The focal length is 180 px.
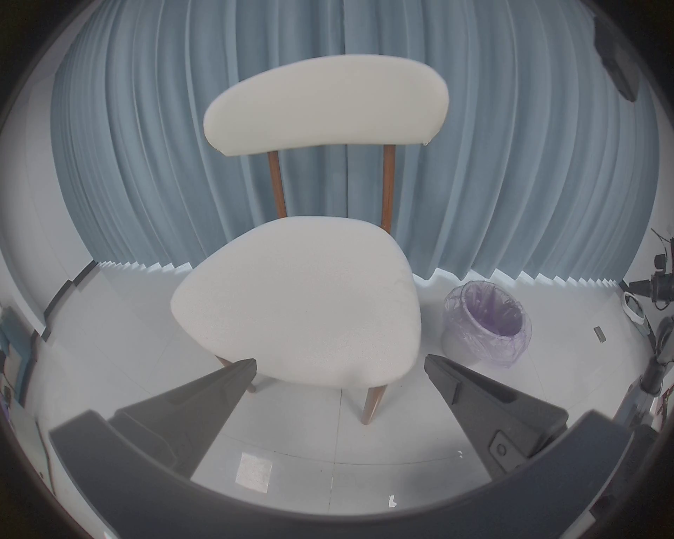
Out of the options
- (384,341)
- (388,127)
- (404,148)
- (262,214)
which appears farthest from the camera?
(262,214)

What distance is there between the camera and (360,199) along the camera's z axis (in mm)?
634

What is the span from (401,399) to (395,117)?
0.71m

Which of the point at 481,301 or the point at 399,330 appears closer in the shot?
the point at 399,330

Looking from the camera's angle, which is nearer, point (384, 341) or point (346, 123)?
point (384, 341)

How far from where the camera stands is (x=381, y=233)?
0.38m

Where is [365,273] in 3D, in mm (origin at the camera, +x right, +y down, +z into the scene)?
(43, 6, 271)

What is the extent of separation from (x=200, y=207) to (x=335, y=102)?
0.79 metres

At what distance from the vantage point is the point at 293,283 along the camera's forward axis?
26.0 cm

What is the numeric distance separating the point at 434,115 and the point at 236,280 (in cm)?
41.4

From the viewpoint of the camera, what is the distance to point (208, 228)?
0.78 m

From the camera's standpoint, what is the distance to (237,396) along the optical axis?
0.07 metres

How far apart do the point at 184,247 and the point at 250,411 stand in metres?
0.89

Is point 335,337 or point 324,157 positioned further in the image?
point 324,157

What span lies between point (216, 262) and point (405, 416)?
2.086 ft

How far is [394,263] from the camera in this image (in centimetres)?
29.1

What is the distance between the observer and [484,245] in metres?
0.74

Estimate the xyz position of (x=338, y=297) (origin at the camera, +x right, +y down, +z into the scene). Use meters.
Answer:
(0.003, 0.037, 0.236)

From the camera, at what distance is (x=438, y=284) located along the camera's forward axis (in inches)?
32.87

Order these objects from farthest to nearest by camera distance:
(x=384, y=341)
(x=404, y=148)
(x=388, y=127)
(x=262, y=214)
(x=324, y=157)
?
(x=262, y=214) → (x=324, y=157) → (x=404, y=148) → (x=388, y=127) → (x=384, y=341)

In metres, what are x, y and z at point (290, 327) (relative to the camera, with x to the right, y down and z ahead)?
(-0.054, 0.068, 0.203)

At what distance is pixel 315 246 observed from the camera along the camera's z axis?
33.6 cm

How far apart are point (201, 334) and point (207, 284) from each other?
9.1 centimetres
